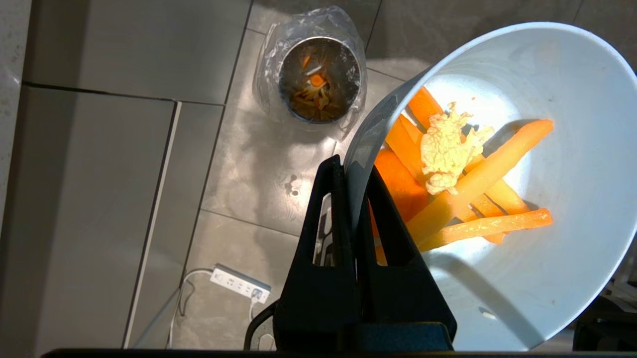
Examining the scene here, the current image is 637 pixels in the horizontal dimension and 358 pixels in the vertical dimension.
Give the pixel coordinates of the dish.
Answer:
(522, 189)

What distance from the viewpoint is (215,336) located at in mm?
1191

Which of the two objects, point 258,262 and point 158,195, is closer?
point 158,195

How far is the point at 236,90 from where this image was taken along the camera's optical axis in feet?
3.266

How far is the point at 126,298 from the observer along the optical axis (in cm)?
62.4

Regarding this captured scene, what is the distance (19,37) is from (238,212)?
87.9 cm

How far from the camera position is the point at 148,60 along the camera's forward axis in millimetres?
447

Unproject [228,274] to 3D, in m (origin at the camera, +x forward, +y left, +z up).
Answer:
(1.104, 0.312, -0.311)

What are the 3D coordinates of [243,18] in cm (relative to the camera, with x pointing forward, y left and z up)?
(85.2, 20.1, 44.0)

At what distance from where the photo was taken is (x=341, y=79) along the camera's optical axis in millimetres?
749

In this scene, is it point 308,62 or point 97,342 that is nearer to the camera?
point 97,342

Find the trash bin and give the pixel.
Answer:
(319, 74)

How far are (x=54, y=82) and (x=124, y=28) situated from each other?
0.118 metres

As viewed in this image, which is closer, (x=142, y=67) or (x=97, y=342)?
(x=142, y=67)

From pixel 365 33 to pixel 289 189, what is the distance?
53.7cm

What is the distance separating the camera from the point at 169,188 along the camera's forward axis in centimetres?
68.5

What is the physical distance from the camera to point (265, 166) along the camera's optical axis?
1.052 metres

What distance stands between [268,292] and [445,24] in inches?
40.95

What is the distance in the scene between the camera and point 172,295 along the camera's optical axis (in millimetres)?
989
